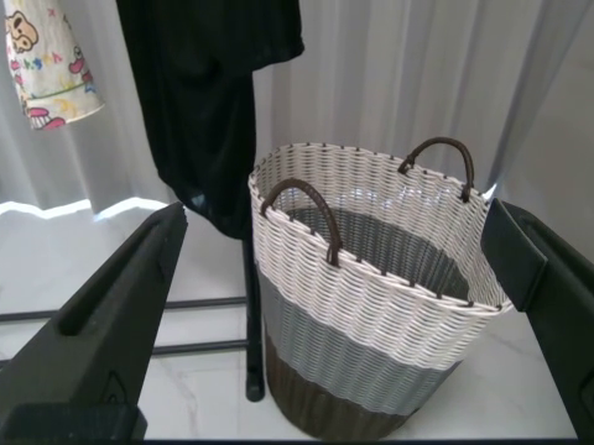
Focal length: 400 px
which one closer to camera, point (199, 271) or point (287, 364)?
point (287, 364)
